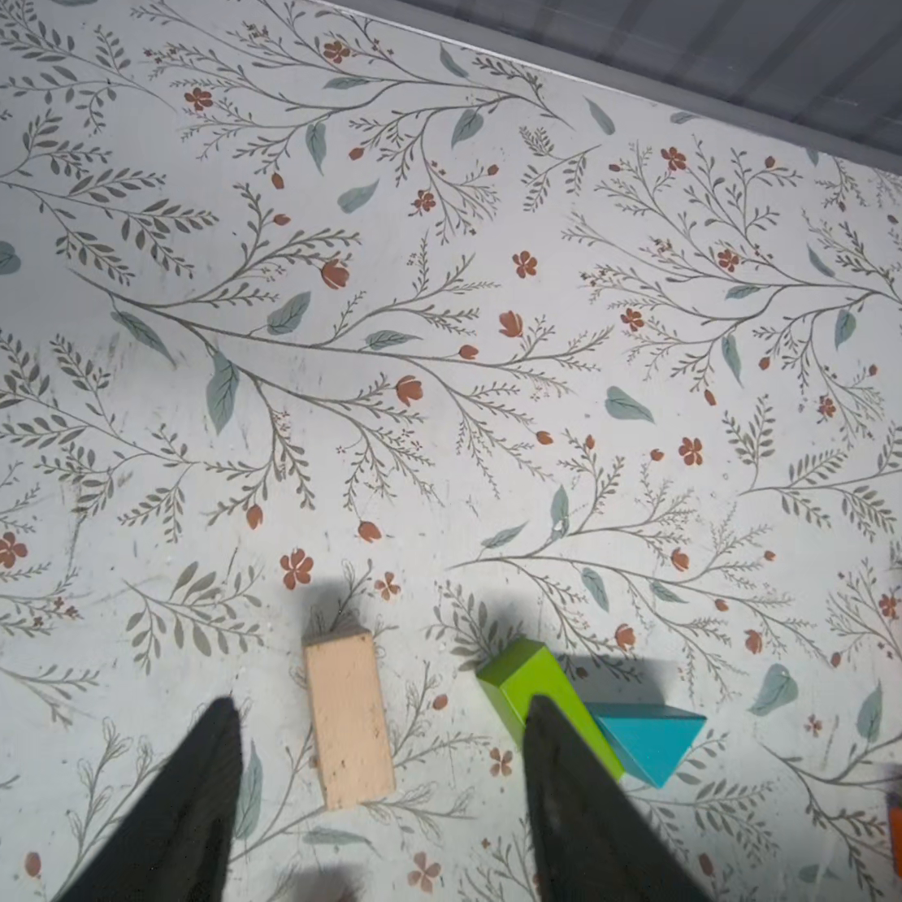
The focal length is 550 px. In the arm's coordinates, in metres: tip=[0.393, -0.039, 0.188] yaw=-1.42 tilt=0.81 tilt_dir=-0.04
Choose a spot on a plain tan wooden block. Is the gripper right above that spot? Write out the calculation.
Plain tan wooden block: at (343, 663)
Going straight down, the gripper lands at: (312, 655)
Gap right in the image ≈ 0.013 m
Gap up in the image ≈ -0.003 m
Image right, in the arm's axes = (cos(yaw), sin(yaw)) = (cos(-1.42), sin(-1.42)) = (0.150, -0.989)
Image up, in the arm's axes = (-sin(yaw), cos(yaw)) = (0.989, 0.150)
Move = gap right × image right + gap up × image up = 0.013 × (0.150, -0.989) + (-0.003) × (0.989, 0.150) = (-0.001, -0.013) m
New position = tip + move = (0.393, -0.039) + (-0.001, -0.013) = (0.392, -0.052) m
Length of the move = √((-0.001)² + (-0.013)²) = 0.013 m
Lined up (within 0.02 m)? 0.013 < 0.02, so yes
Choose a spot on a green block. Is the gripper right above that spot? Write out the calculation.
Green block: at (522, 673)
Going straight down, the gripper lands at: (312, 655)
Gap right in the image ≈ 0.091 m
Gap up in the image ≈ -0.008 m
Image right, in the arm's axes = (cos(yaw), sin(yaw)) = (cos(-1.42), sin(-1.42)) = (0.150, -0.989)
Image up, in the arm's axes = (-sin(yaw), cos(yaw)) = (0.989, 0.150)
Move = gap right × image right + gap up × image up = 0.091 × (0.150, -0.989) + (-0.008) × (0.989, 0.150) = (0.006, -0.091) m
New position = tip + move = (0.393, -0.039) + (0.006, -0.091) = (0.399, -0.130) m
Length of the move = √(0.006² + (-0.091)²) = 0.091 m
Lined up (within 0.02 m)? 0.091 ≥ 0.02, so no
